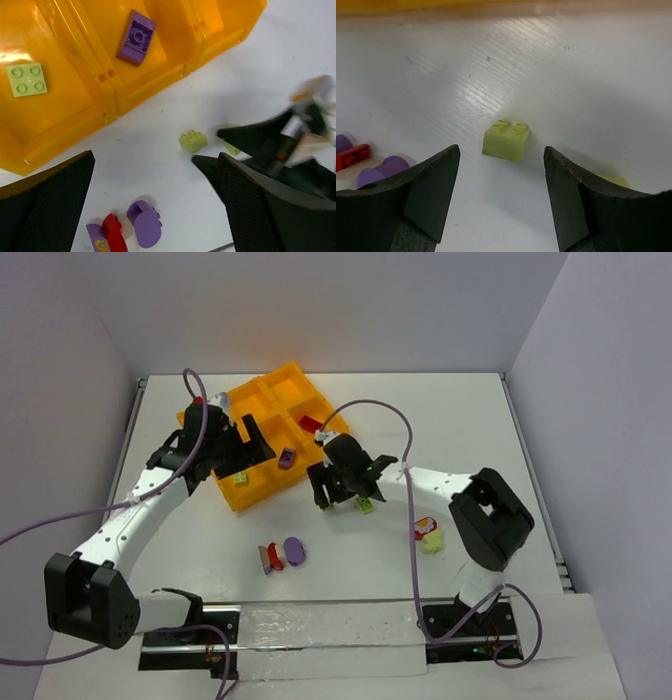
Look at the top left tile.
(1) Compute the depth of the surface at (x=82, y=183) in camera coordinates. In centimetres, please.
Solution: Estimated at 12.8cm.
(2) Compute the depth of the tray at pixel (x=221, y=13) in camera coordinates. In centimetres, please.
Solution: Estimated at 35.2cm.
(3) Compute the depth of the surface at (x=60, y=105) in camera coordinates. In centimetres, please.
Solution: Estimated at 26.2cm.
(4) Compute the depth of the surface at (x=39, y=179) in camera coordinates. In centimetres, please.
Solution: Estimated at 9.1cm.
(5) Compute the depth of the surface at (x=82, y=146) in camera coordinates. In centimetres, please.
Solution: Estimated at 28.5cm.
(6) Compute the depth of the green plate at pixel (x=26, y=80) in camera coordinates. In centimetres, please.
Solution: Estimated at 22.4cm.
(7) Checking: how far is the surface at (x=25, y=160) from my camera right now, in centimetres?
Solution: About 21.6cm.
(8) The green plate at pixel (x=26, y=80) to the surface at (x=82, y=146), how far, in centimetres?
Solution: ~10.1cm
